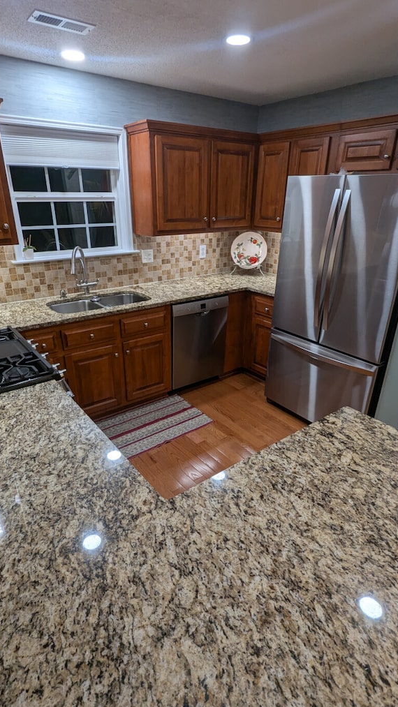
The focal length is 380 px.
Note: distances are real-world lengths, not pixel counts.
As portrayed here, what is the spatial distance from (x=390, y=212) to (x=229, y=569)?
84.9 inches

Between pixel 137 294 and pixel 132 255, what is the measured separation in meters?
0.40

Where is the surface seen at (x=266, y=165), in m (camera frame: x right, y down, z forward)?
(0.60, -1.66, 3.48)

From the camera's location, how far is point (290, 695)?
56cm

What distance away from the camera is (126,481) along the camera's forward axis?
101 cm

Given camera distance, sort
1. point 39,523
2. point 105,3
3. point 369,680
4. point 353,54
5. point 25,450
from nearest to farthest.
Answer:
point 369,680 < point 39,523 < point 25,450 < point 105,3 < point 353,54

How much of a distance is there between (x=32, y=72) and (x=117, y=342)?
1.86 m

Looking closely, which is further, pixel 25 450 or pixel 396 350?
pixel 396 350

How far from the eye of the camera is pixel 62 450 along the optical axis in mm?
1142

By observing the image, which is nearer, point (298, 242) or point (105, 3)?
point (105, 3)

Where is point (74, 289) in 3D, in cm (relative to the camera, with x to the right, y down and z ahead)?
(-103, -53, 317)

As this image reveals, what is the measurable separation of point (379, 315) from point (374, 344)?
0.19 m

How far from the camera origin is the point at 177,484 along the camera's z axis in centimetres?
237

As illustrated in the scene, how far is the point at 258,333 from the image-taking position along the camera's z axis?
3547 millimetres

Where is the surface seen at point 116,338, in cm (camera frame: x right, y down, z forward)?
(-62, -11, 287)

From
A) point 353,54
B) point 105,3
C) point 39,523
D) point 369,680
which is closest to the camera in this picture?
point 369,680

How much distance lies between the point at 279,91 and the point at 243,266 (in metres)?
1.47

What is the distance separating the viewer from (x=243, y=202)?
361 cm

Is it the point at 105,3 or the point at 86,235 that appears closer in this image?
the point at 105,3

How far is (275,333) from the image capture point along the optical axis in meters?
3.11

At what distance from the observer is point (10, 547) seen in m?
0.81

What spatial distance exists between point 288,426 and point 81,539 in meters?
2.40

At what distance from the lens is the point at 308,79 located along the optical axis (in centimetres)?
287
